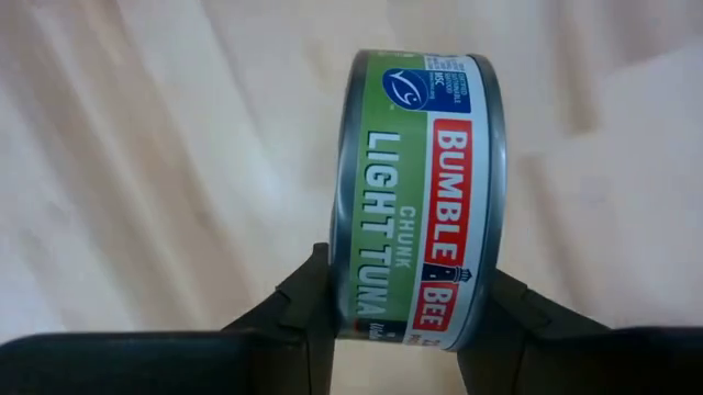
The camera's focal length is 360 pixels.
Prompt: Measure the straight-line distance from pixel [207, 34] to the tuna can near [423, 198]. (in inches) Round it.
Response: Around 7 inches.

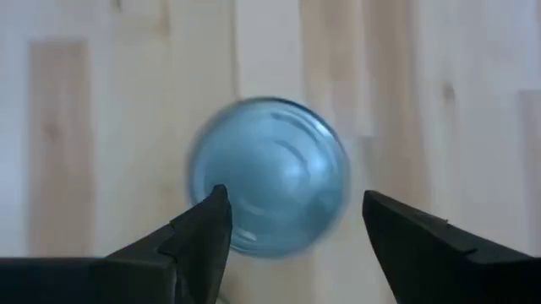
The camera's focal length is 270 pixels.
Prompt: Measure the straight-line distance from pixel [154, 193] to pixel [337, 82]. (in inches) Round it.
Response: Around 5 inches.

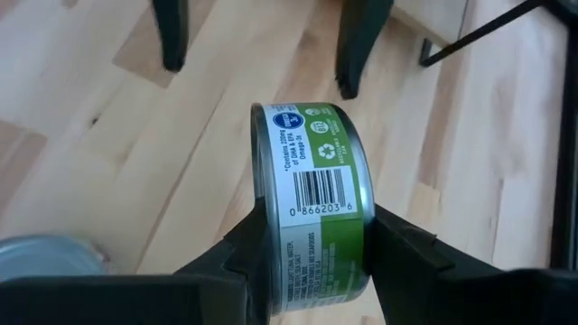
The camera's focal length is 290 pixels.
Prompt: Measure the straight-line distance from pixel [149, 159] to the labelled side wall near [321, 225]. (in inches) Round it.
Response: Around 8 inches.

